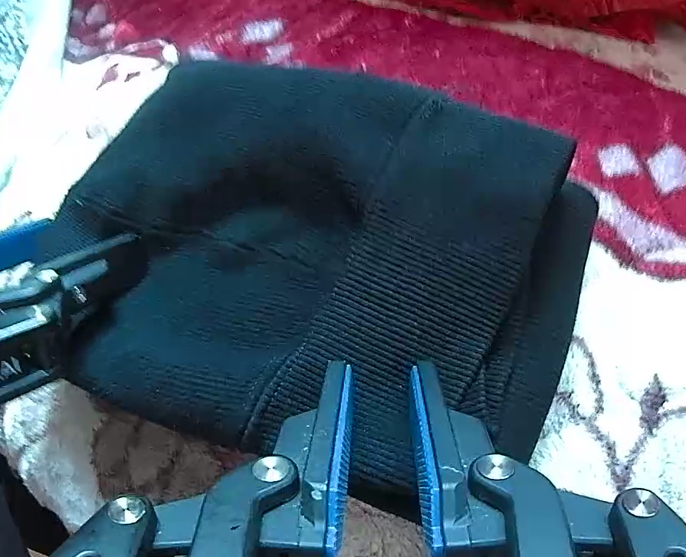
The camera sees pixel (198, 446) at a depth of 17.7cm.
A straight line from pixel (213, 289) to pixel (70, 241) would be 7.9cm long.
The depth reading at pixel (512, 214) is 12.9cm.
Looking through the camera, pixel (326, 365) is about 12.9cm away.
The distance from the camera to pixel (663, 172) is 17.5cm.
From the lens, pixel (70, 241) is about 17.7cm away.
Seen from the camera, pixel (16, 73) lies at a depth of 34.1cm.
